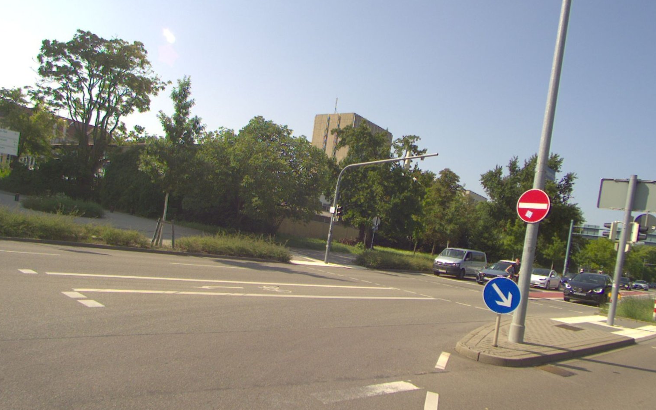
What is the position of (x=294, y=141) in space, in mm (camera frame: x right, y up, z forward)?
(-2093, 3744, 26618)

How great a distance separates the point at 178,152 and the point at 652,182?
16.5m

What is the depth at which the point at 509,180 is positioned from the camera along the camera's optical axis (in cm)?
6998

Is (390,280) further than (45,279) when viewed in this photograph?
Yes

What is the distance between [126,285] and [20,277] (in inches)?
71.9

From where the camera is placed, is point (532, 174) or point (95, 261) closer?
point (95, 261)

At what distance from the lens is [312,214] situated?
105 feet

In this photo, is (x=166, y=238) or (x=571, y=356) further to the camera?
(x=166, y=238)

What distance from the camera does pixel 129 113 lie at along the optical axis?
42758 millimetres

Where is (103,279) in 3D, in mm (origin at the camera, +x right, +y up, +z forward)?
(-4730, -1503, 8722)

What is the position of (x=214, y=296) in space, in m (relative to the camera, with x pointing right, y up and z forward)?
(-2.34, -1.80, 8.61)

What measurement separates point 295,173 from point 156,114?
10.4 meters

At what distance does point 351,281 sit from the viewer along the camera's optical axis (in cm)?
1611

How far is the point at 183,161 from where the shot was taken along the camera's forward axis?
16.9 metres

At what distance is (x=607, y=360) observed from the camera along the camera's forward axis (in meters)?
7.89

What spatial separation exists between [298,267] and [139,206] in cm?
2161

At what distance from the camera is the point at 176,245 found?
18.0 metres

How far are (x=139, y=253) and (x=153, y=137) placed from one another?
4319 mm

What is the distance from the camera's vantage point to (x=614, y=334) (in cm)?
1065

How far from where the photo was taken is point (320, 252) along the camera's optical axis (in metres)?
28.9

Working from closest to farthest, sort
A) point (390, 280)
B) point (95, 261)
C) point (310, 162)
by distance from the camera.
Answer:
1. point (95, 261)
2. point (390, 280)
3. point (310, 162)

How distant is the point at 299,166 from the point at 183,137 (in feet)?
41.4

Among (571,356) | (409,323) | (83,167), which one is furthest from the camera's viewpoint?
(83,167)
